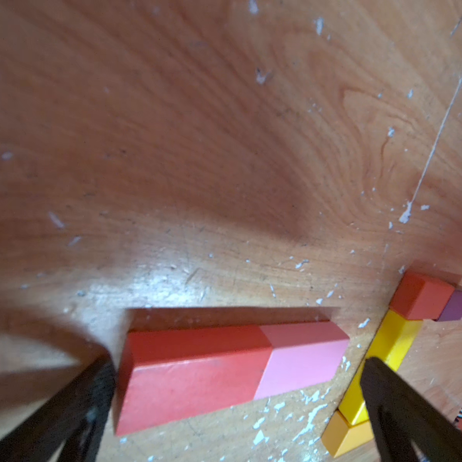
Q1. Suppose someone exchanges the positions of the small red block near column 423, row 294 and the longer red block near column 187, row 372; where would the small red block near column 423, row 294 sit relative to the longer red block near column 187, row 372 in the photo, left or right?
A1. left

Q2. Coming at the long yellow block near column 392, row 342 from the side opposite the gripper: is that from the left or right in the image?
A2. right

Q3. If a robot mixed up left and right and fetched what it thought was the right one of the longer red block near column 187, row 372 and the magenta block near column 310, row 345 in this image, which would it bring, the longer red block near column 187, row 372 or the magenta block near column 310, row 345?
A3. the longer red block

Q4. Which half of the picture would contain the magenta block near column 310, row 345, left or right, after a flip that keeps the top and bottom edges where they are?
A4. left

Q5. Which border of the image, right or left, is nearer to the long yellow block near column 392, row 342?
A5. right

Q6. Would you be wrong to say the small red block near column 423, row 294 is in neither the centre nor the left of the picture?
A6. no

